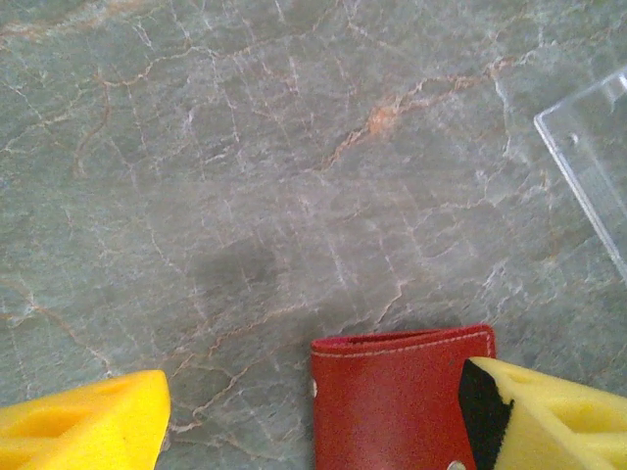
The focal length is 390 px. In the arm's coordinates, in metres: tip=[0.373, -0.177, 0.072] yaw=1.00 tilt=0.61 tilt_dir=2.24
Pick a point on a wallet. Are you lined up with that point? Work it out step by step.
Wallet: at (384, 389)
Going straight down, the gripper lands at: (281, 342)
Gap right in the image ≈ 0.037 m
Gap up in the image ≈ -0.018 m
Image right, in the arm's axes = (cos(yaw), sin(yaw)) = (cos(1.00), sin(1.00)) = (0.540, 0.841)
Image up, in the arm's axes = (-sin(yaw), cos(yaw)) = (-0.841, 0.540)
Move = gap right × image right + gap up × image up = 0.037 × (0.540, 0.841) + (-0.018) × (-0.841, 0.540) = (0.035, 0.021) m
Target = tip + move = (0.373, -0.177) + (0.035, 0.021) = (0.408, -0.156) m
Length of the move = √(0.035² + 0.021²) = 0.041 m
Lined up (within 0.02 m)? 0.041 ≥ 0.02, so no
